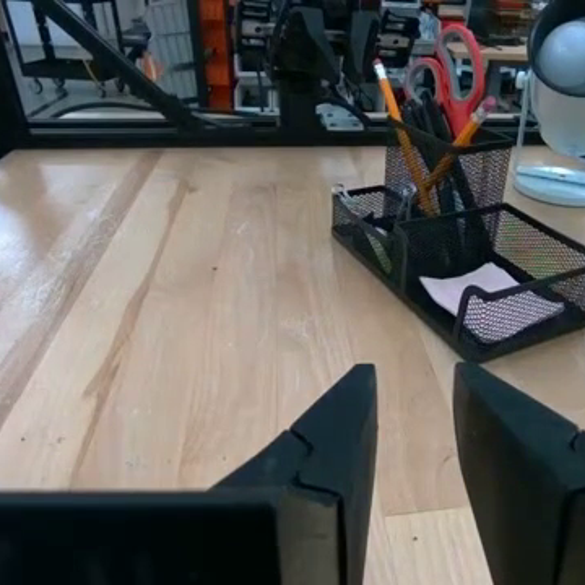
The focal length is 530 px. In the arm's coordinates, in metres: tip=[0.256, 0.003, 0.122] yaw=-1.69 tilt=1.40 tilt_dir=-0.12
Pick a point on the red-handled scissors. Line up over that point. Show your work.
Red-handled scissors: at (459, 103)
Going straight down, the gripper lands: below the picture
Offset right in the picture ≈ 0.066 m
Offset up in the picture ≈ 0.355 m
Picture right, in the arm's axes = (cos(yaw), sin(yaw)) = (cos(-1.69), sin(-1.69)) = (-0.119, -0.993)
Picture up, in the arm's axes = (-sin(yaw), cos(yaw)) = (0.993, -0.119)
Move = offset right * picture right + offset up * picture up = 0.066 * (-0.119, -0.993) + 0.355 * (0.993, -0.119) = (0.345, -0.108) m
Goal = tip + move = (0.256, 0.003) + (0.345, -0.108) = (0.601, -0.105) m
Length of the move = sqrt(0.345^2 + (-0.108)^2) = 0.362 m
Lined up already (within 0.02 m)? 0.362 >= 0.02, so no
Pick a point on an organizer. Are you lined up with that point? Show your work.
Organizer: at (411, 244)
Going straight down, the gripper lands: below the picture
Offset right in the picture ≈ 0.025 m
Offset up in the picture ≈ 0.249 m
Picture right, in the arm's axes = (cos(yaw), sin(yaw)) = (cos(-1.69), sin(-1.69)) = (-0.119, -0.993)
Picture up, in the arm's axes = (-sin(yaw), cos(yaw)) = (0.993, -0.119)
Move = offset right * picture right + offset up * picture up = 0.025 * (-0.119, -0.993) + 0.249 * (0.993, -0.119) = (0.244, -0.054) m
Goal = tip + move = (0.256, 0.003) + (0.244, -0.054) = (0.500, -0.051) m
Length of the move = sqrt(0.244^2 + (-0.054)^2) = 0.250 m
Lined up (within 0.02 m)? 0.250 >= 0.02, so no
